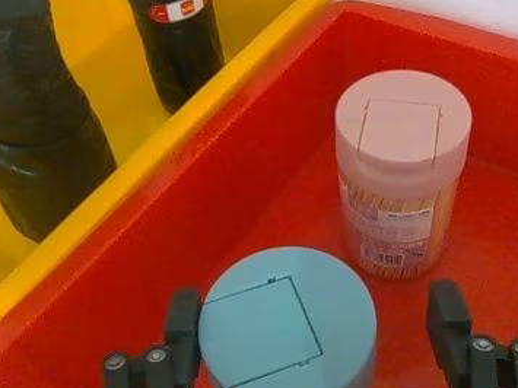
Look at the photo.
greater camera distance (the pale-lidded jar @ (403, 177), the blue-lidded jar @ (288, 328))	The pale-lidded jar.
the pale-lidded jar @ (403, 177) estimated length	88 millimetres.
object width the pale-lidded jar @ (403, 177)	46 millimetres.
